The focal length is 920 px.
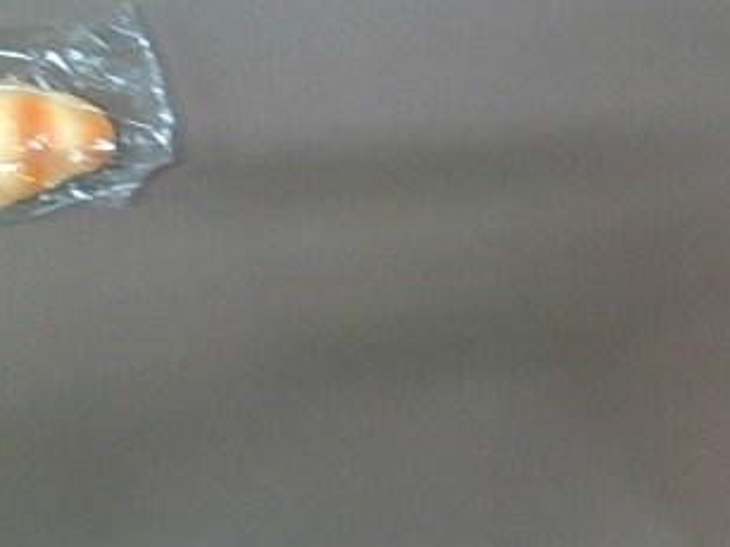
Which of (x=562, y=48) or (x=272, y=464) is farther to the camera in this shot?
(x=272, y=464)

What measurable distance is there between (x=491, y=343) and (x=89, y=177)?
0.763ft

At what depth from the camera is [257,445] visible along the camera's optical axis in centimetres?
53.6

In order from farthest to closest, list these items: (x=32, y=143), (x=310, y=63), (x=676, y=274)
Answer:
1. (x=676, y=274)
2. (x=310, y=63)
3. (x=32, y=143)

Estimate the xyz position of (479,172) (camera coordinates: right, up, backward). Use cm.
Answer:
(6.2, 5.4, -49.2)

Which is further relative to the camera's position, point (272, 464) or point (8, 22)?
point (272, 464)

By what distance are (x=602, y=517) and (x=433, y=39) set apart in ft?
1.026

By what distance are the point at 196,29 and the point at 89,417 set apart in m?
0.220

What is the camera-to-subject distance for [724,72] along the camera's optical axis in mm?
481

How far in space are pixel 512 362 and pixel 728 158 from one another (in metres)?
0.167

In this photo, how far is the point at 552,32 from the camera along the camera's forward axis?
470 mm

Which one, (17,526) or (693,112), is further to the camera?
(17,526)

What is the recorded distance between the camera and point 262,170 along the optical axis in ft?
1.588

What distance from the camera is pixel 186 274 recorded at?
500 mm

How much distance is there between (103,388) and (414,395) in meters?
0.173

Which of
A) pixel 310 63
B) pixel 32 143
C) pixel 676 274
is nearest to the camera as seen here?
pixel 32 143

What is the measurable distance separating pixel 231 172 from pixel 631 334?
0.244 m

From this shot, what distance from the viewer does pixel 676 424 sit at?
0.551 metres

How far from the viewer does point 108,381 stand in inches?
20.35

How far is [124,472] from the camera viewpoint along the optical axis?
536mm

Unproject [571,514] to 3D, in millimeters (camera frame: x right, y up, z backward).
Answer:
(130, -151, -567)

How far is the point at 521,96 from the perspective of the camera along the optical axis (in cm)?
48.0

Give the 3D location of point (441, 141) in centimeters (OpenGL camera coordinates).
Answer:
(4.1, 6.9, -48.5)
